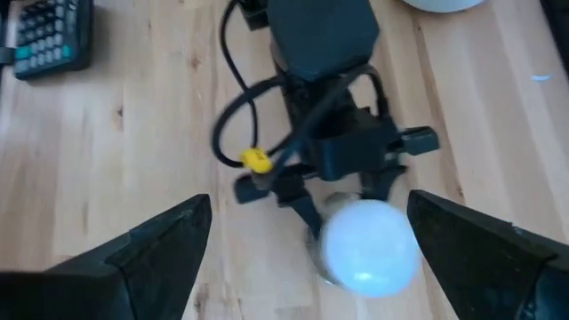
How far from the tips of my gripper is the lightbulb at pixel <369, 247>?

The distance separating the lightbulb at pixel <369, 247> from the fingertips is 8.2 centimetres.

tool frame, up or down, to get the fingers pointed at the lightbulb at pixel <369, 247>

In the tool frame, the vertical direction toward the lightbulb at pixel <369, 247> is down.

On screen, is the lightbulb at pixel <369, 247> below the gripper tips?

Yes.

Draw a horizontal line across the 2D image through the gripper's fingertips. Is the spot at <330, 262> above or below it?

The spot at <330, 262> appears below the gripper's fingertips in the 2D image.

